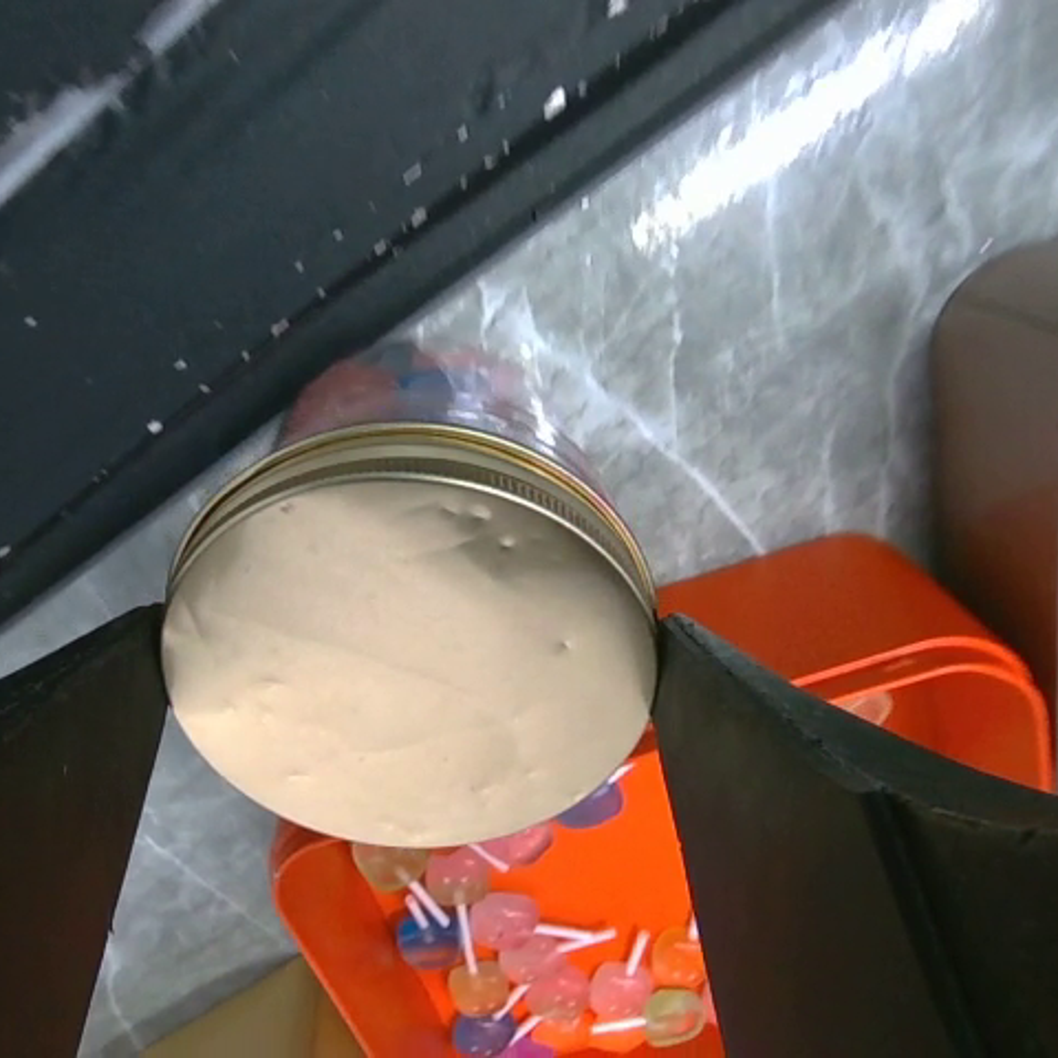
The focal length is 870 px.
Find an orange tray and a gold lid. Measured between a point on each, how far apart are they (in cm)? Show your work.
Orange tray: at (966, 699), depth ≈ 21.6 cm
Gold lid: at (408, 640), depth ≈ 13.0 cm
Offset across the image ≈ 14.0 cm
Depth offset = 21.6 − 13.0 = 8.6 cm
Distance = √(offset across the image² + depth offset²) = √(14.0² + 8.6²) = 16.4 cm
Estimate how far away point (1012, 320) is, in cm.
18.6
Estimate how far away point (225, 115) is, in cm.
18.8
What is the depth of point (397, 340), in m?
0.211
